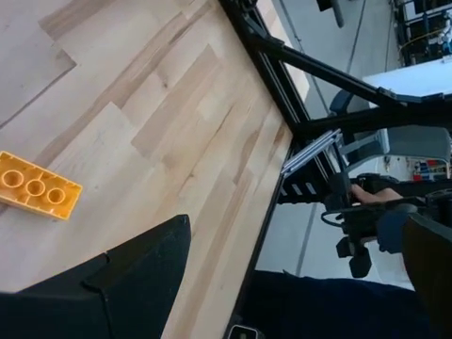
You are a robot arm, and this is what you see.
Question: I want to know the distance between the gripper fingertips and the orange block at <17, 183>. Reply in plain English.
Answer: Distance is 23.3 cm.

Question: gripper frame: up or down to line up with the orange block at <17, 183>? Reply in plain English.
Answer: Move down.

